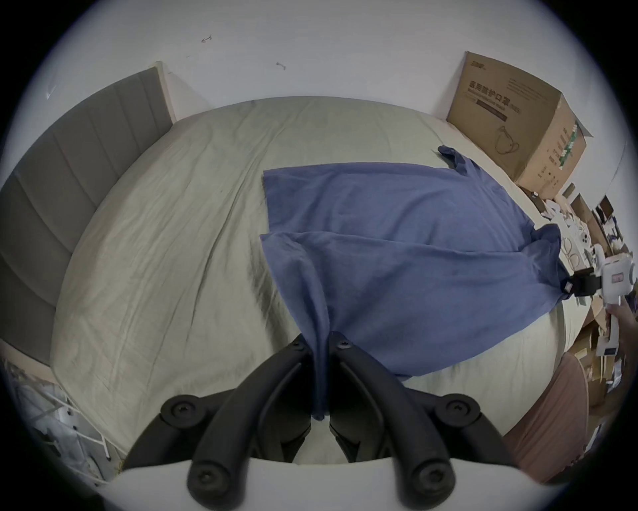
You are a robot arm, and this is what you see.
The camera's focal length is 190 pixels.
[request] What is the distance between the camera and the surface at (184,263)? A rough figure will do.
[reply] About 21 centimeters.
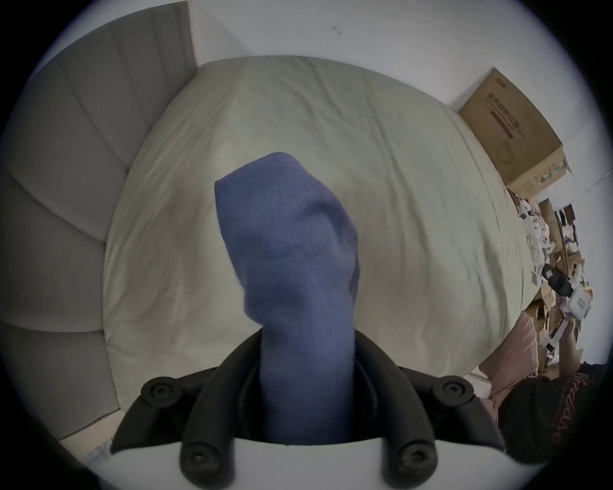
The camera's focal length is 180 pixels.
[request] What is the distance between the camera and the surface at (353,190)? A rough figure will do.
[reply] About 29 centimeters.
